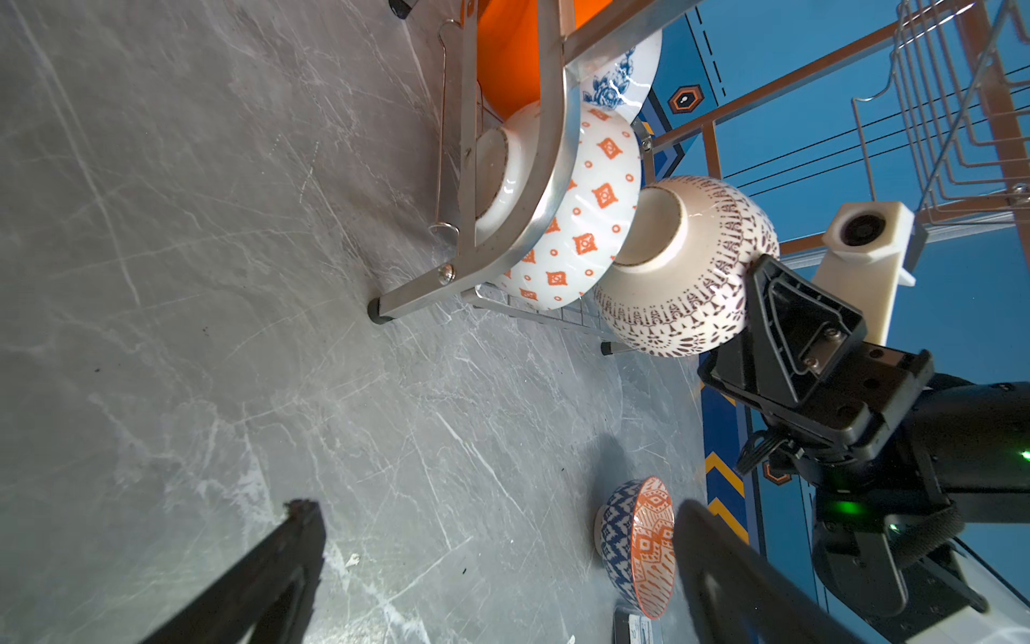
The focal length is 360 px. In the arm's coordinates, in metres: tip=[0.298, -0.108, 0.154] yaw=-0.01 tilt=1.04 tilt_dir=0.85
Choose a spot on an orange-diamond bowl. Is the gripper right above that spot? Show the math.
Orange-diamond bowl: at (586, 223)
Spot straight below the gripper: (292, 471)
Offset right in the picture ≈ 0.067 m
Offset up in the picture ≈ 0.108 m
Picture right, in the arm's axes = (cos(yaw), sin(yaw)) = (cos(-0.01), sin(-0.01)) = (1.000, -0.010)
Picture up, in the arm's axes = (-sin(yaw), cos(yaw)) = (0.010, 1.000)
Move = offset right · picture right + offset up · picture up = 0.067 · (1.000, -0.010) + 0.108 · (0.010, 1.000) = (0.068, 0.107) m
Goal = tip + move = (0.298, -0.108) + (0.068, 0.107) = (0.366, -0.001) m
Distance to move = √(0.068² + 0.107²) = 0.127 m
Lined up (within 0.02 m)? 0.127 ≥ 0.02, so no
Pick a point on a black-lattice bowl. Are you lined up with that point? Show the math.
Black-lattice bowl: at (685, 268)
Spot straight below the gripper: (292, 471)
Offset right in the picture ≈ 0.126 m
Offset up in the picture ≈ 0.096 m
Picture right, in the arm's axes = (cos(yaw), sin(yaw)) = (cos(-0.01), sin(-0.01)) = (1.000, -0.010)
Picture up, in the arm's axes = (-sin(yaw), cos(yaw)) = (0.010, 1.000)
Move = offset right · picture right + offset up · picture up = 0.126 · (1.000, -0.010) + 0.096 · (0.010, 1.000) = (0.127, 0.095) m
Goal = tip + move = (0.298, -0.108) + (0.127, 0.095) = (0.425, -0.013) m
Distance to move = √(0.127² + 0.095²) = 0.159 m
Lined up (within 0.02 m)? 0.159 ≥ 0.02, so no
